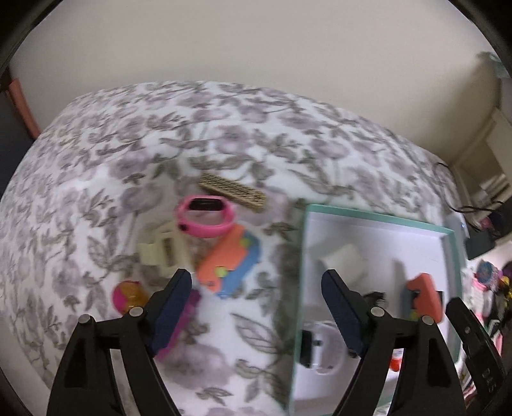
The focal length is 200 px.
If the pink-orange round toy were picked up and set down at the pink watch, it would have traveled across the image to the right.
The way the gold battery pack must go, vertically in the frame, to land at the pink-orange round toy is down.
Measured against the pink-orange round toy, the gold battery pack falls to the right in the image.
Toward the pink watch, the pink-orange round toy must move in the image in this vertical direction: up.
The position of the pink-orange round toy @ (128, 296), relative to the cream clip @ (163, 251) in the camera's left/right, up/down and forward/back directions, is 1.0 in to the left, 1.5 in down and 1.4 in back.
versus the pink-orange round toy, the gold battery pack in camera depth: farther
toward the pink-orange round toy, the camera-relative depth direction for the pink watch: closer
